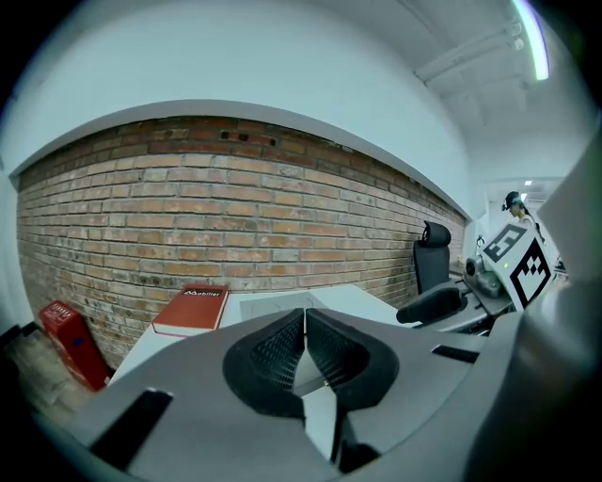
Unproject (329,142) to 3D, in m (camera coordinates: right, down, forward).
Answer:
(0.128, -0.455, 0.578)

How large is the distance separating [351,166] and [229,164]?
0.544 meters

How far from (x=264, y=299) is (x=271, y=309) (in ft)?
0.178

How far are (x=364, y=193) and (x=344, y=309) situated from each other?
0.557 meters

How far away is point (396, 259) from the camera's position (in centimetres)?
82.4

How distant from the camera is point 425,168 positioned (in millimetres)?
680

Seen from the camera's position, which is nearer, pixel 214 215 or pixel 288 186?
pixel 214 215

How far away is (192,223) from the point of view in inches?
16.99

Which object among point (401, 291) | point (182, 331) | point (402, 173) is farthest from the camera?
point (401, 291)

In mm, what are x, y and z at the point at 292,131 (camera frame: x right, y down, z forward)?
(-43, -464, 515)

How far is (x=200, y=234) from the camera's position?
0.446 meters

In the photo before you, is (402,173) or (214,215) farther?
(402,173)

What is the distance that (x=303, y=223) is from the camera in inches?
22.77

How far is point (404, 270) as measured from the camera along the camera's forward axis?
87.9 centimetres

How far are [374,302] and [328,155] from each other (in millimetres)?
661

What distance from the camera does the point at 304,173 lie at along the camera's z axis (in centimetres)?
55.7

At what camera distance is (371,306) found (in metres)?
0.479
